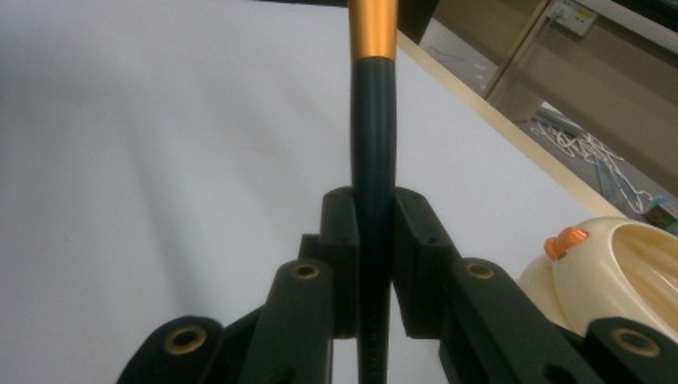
Please tell me the depth of the surface at (242,260) as seen from the camera.
a. 21.9 centimeters
b. 14.4 centimeters
c. 9.4 centimeters
d. 6.2 centimeters
Answer: a. 21.9 centimeters
depth of the surface at (587,128)
a. 201.0 centimeters
b. 137.6 centimeters
Answer: b. 137.6 centimeters
Of the surface at (149,202) and the surface at (335,74), which one is farther from the camera?
a. the surface at (335,74)
b. the surface at (149,202)
Answer: a. the surface at (335,74)
Give me the range from the camera to the surface at (56,282).
a. 2.0 centimeters
b. 4.1 centimeters
c. 18.1 centimeters
d. 8.6 centimeters
Answer: c. 18.1 centimeters
Distance between the surface at (335,74) and the surface at (149,202) please
a. 27.2 centimeters
b. 13.6 centimeters
c. 3.4 centimeters
d. 6.8 centimeters
Answer: a. 27.2 centimeters
